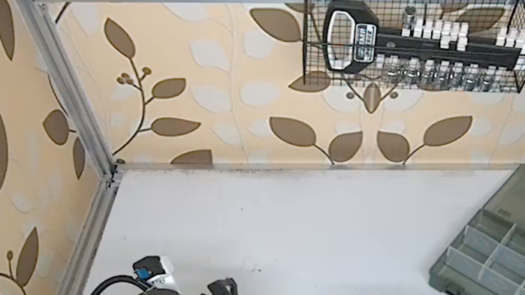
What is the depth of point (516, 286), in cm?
96.7
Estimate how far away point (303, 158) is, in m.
1.252
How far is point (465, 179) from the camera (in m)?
1.215
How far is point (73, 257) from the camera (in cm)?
114.1
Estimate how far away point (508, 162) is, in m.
1.252
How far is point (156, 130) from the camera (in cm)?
119.2
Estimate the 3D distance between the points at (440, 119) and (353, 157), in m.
0.213
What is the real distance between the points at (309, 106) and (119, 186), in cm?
45.0
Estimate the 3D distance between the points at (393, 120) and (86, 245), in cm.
69.5
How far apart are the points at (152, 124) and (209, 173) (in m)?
0.157
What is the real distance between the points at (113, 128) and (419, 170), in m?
0.673
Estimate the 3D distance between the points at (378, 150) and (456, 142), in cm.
17.2
